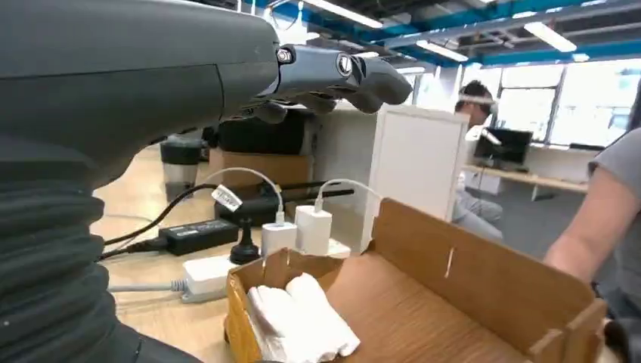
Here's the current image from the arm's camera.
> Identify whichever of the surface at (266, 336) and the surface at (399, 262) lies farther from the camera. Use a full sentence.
Ranking the surface at (266, 336) and the surface at (399, 262) by depth, the farther comes out as the surface at (399, 262).
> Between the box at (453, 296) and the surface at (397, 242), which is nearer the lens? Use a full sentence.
For the surface at (397, 242) versus the box at (453, 296), closer to the camera is the box at (453, 296).
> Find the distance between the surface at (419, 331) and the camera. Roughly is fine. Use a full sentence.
Along the camera's viewing axis, the surface at (419, 331) is 24 centimetres out.
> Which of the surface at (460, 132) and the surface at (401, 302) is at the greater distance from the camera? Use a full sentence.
Comparing the surface at (401, 302) and the surface at (460, 132), the more distant object is the surface at (460, 132).
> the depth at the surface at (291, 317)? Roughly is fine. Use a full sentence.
Measured from the camera, the surface at (291, 317) is 25 centimetres away.
